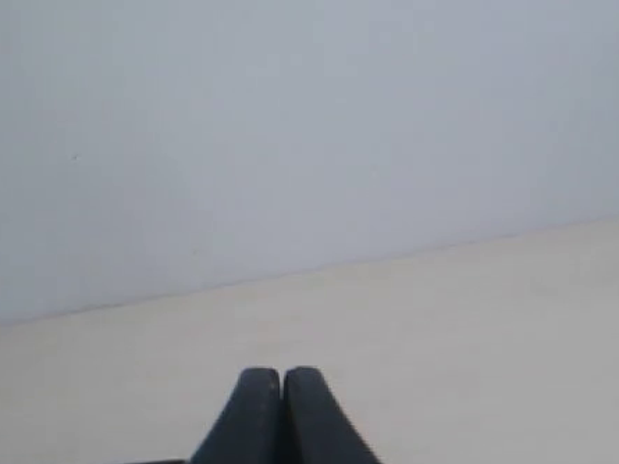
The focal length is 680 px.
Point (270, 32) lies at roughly five hundred fifty-eight millimetres from the camera.
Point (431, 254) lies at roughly six hundred seventy-seven millimetres from the camera.
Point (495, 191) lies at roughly six hundred fifty millimetres from the camera.
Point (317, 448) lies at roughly eighty-nine millimetres from the camera.
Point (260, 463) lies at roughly eighty-five millimetres from the camera.
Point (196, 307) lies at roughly six hundred fifty-seven millimetres from the camera.
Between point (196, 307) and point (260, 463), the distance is five hundred eighty-three millimetres.
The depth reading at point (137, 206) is six hundred seventeen millimetres.
